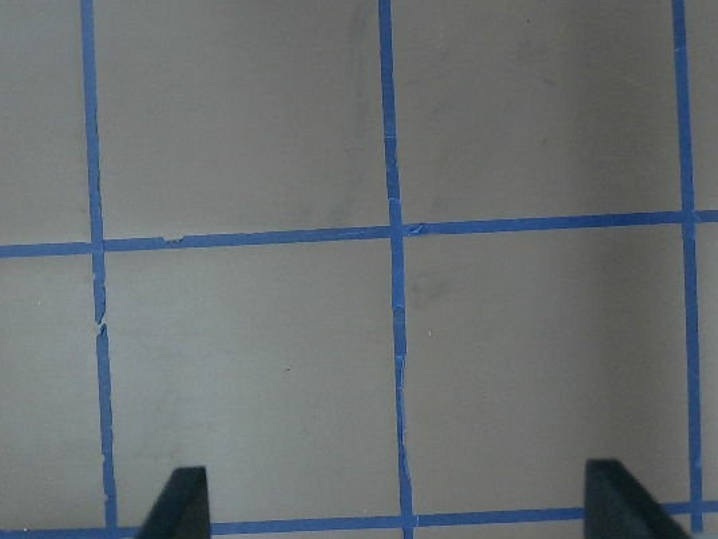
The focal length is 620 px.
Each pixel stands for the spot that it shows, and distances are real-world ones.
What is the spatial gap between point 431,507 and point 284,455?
0.420 ft

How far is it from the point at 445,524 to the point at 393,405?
0.108 m

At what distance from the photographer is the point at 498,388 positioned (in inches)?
20.06

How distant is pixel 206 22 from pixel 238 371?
28.3cm

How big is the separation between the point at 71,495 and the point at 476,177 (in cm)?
42.2

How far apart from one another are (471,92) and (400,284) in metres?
0.164

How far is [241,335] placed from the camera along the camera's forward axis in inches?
19.88

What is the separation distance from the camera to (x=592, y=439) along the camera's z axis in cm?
51.2

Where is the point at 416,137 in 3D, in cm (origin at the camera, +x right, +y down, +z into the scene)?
(4.6, -10.6, 49.8)

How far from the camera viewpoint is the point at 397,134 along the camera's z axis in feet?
1.632

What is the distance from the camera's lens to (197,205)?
0.499 metres

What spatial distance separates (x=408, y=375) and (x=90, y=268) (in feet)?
0.896

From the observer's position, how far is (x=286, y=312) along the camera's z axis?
504mm

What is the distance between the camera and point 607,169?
1.642 ft

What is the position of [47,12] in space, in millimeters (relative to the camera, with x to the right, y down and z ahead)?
(-251, -207, 489)

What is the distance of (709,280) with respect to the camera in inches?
19.93

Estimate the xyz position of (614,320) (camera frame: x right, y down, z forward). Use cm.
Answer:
(20.6, 4.1, 50.7)

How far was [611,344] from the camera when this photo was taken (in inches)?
20.02
